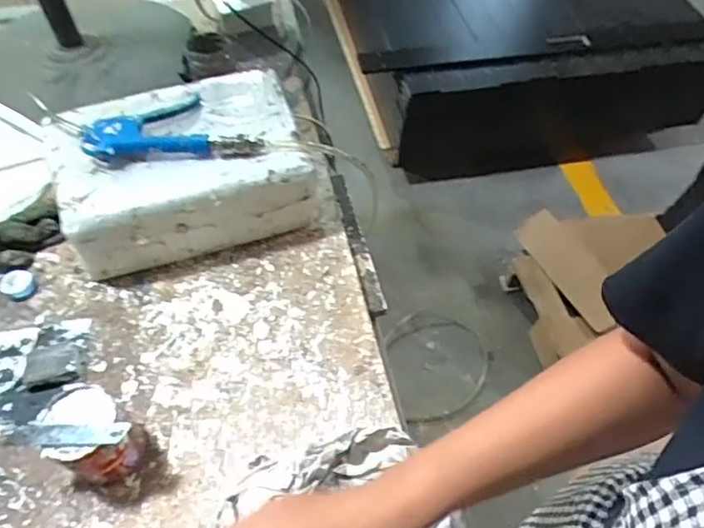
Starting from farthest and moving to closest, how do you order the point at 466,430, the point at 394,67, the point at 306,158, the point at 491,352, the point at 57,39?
the point at 394,67 → the point at 491,352 → the point at 57,39 → the point at 306,158 → the point at 466,430

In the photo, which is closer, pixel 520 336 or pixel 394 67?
pixel 520 336

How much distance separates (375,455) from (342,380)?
8.4cm

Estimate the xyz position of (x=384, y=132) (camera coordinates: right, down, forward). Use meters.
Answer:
(0.120, -0.483, 2.142)

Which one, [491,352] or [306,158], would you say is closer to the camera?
[306,158]

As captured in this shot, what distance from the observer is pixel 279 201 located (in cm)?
64.7

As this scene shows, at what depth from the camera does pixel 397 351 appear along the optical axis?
63.45 inches

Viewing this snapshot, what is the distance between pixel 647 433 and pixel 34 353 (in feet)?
1.866

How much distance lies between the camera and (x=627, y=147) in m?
2.177

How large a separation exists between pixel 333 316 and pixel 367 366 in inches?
2.75

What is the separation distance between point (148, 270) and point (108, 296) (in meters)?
0.053

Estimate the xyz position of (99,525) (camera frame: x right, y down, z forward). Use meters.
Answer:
(-0.221, 0.230, 0.509)

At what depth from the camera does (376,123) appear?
2.150 metres

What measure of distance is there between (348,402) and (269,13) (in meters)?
0.791

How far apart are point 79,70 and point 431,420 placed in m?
1.105

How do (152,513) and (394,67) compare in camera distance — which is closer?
(152,513)

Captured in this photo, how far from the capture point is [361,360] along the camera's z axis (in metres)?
0.592

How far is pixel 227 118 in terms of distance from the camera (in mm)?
669

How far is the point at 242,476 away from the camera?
52.4 cm

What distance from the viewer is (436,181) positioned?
83.97 inches

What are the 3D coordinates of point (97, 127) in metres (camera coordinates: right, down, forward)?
(-0.287, -0.155, 0.657)

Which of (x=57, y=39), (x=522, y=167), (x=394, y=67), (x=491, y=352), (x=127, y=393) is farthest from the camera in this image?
(x=522, y=167)

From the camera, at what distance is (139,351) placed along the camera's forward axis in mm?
615
